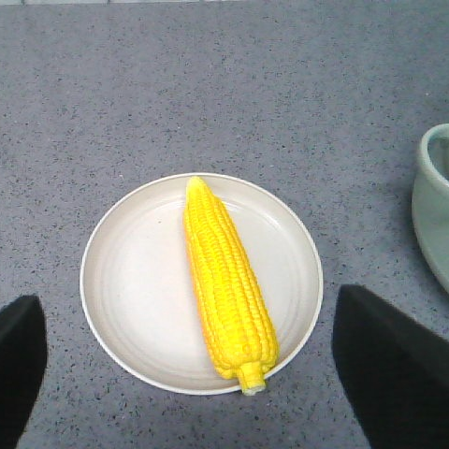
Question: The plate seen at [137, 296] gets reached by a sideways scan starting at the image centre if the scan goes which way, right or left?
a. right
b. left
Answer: b

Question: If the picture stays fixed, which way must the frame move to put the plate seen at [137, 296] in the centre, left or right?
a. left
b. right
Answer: a

